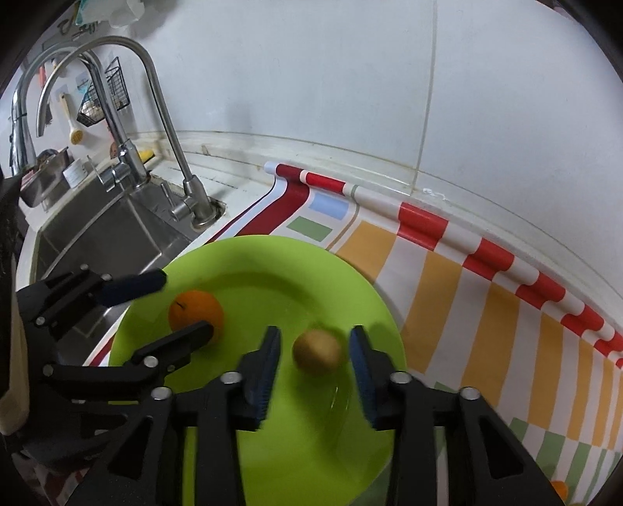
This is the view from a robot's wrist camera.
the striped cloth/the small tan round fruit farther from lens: striped cloth
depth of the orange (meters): 0.139
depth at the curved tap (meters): 0.186
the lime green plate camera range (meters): 0.187
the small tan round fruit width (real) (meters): 0.029
